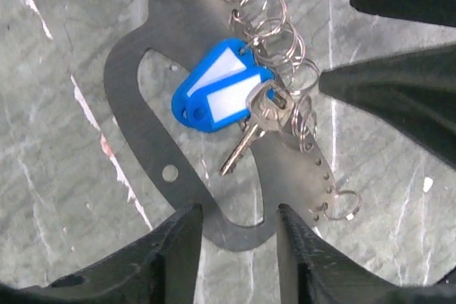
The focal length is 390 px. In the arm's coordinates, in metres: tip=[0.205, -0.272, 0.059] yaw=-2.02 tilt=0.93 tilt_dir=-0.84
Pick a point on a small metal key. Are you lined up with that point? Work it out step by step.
Small metal key: at (272, 102)
Spot straight below the gripper: (198, 193)
Offset right in the picture ~ 0.039 m
Offset up in the picture ~ 0.046 m
Picture right, in the arm's axes = (cos(yaw), sin(yaw)) = (cos(-2.02), sin(-2.02)) = (-0.434, -0.901)
Picture up, in the arm's axes = (-sin(yaw), cos(yaw)) = (0.901, -0.434)
Move = offset right * picture right + offset up * picture up = 0.039 * (-0.434, -0.901) + 0.046 * (0.901, -0.434) = (0.025, -0.055) m
Target = tip + move = (0.205, -0.272) + (0.025, -0.055) = (0.230, -0.327) m
Distance to move = sqrt(0.025**2 + (-0.055)**2) = 0.060 m
Lined up (within 0.02 m)? 0.060 >= 0.02, so no
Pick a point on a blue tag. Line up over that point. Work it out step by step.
Blue tag: at (216, 106)
Spot straight below the gripper: (198, 193)
Offset right in the picture ~ 0.006 m
Offset up in the picture ~ 0.043 m
Picture right, in the arm's axes = (cos(yaw), sin(yaw)) = (cos(-2.02), sin(-2.02)) = (-0.434, -0.901)
Picture up, in the arm's axes = (-sin(yaw), cos(yaw)) = (0.901, -0.434)
Move = offset right * picture right + offset up * picture up = 0.006 * (-0.434, -0.901) + 0.043 * (0.901, -0.434) = (0.036, -0.024) m
Target = tip + move = (0.205, -0.272) + (0.036, -0.024) = (0.241, -0.296) m
Distance to move = sqrt(0.036**2 + (-0.024)**2) = 0.043 m
Lined up before the move (within 0.02 m)? 0.043 >= 0.02, so no
